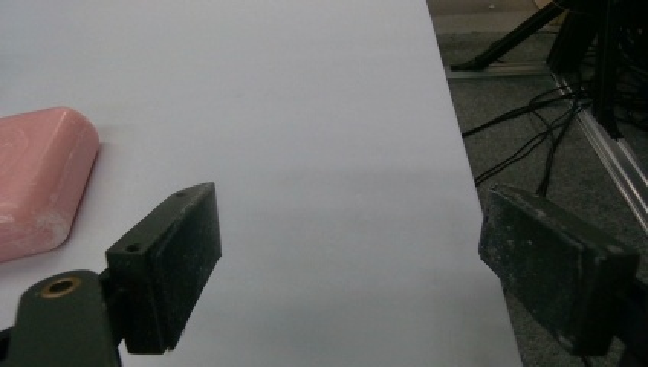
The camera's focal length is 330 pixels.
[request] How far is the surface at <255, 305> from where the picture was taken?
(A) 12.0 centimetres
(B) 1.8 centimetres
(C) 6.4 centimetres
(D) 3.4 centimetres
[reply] A
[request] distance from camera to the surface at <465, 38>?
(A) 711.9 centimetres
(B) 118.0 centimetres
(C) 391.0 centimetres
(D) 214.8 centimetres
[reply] B
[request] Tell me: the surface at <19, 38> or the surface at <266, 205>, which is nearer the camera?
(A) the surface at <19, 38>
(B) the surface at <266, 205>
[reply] B
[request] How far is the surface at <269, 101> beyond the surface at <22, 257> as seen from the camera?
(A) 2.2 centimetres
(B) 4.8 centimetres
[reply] B
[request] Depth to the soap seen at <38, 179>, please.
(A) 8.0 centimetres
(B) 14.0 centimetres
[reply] B
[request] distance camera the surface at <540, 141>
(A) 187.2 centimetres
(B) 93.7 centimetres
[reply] B
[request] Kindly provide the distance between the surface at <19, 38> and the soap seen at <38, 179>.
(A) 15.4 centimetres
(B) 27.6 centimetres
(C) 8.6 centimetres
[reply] B
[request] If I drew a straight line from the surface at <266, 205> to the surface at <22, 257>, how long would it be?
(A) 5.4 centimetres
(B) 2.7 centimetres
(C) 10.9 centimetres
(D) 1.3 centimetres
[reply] C
